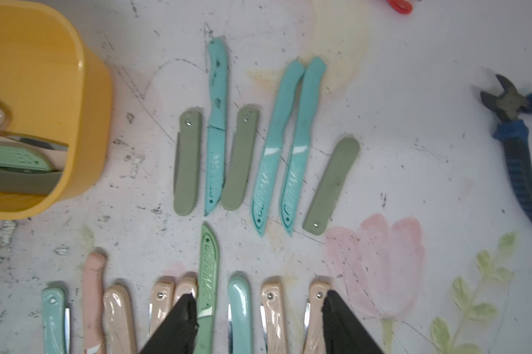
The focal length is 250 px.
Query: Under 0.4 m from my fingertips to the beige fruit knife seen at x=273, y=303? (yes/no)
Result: yes
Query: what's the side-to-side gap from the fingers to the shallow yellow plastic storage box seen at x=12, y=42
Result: left: 0.255 m
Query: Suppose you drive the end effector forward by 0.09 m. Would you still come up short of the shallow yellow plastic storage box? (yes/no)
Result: yes
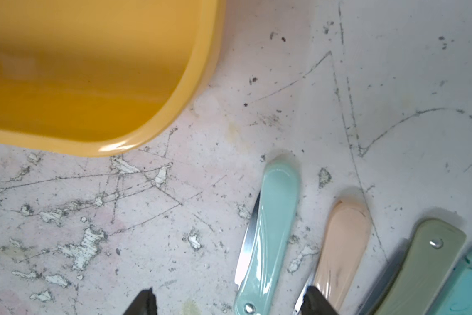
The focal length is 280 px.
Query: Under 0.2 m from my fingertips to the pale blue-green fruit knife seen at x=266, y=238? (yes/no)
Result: yes
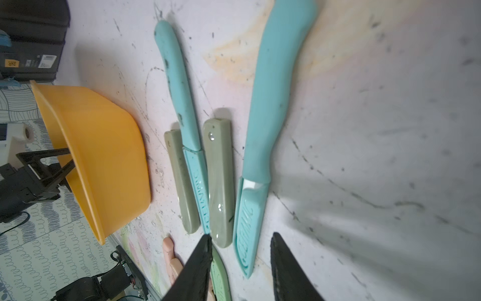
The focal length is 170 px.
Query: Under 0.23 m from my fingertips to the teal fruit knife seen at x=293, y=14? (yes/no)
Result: yes
